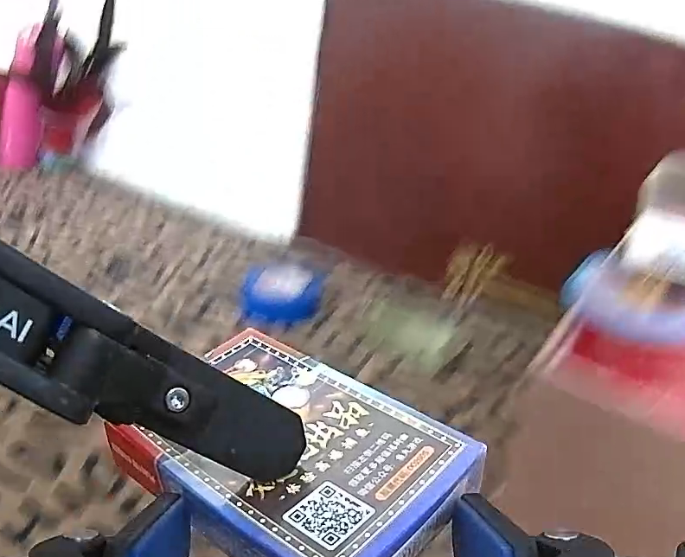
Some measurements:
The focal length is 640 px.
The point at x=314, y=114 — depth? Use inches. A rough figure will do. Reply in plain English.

The point at x=314, y=114 appears at a camera distance of 21 inches.

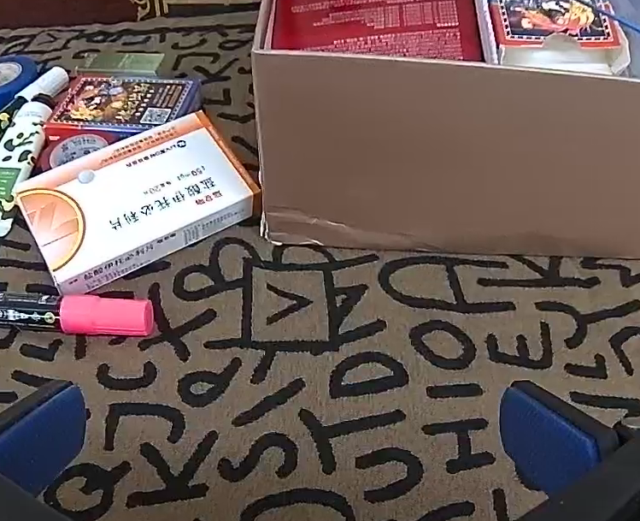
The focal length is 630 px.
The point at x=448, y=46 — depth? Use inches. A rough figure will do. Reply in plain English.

The point at x=448, y=46 appears at a camera distance of 11 inches.

